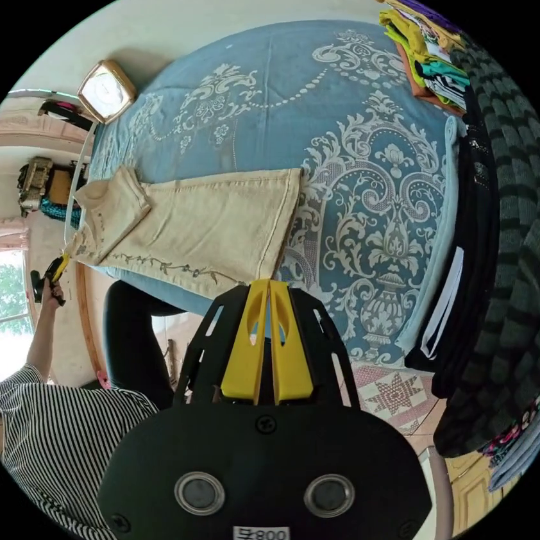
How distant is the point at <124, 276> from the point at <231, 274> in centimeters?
They're about 43.3cm apart.
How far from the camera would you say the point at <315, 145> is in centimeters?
The camera is 27.2cm from the point at <315, 145>.
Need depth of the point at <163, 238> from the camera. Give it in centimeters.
About 39.8cm from the camera.
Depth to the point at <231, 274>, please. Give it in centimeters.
About 32.8cm from the camera.
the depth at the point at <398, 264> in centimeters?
Looks like 23.5cm.
